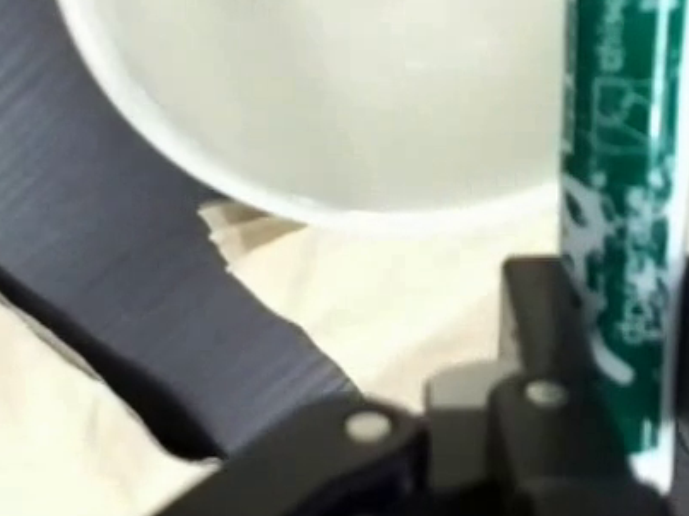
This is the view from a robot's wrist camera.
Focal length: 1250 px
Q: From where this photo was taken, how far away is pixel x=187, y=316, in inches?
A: 12.9 in.
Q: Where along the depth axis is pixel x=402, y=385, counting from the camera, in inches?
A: 14.1 in.
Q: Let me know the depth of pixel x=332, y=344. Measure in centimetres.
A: 34.4 cm.
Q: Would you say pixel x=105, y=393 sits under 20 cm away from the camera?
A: No.
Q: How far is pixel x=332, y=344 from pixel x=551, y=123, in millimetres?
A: 102 mm.
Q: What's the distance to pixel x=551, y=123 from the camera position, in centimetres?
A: 27.0 cm.
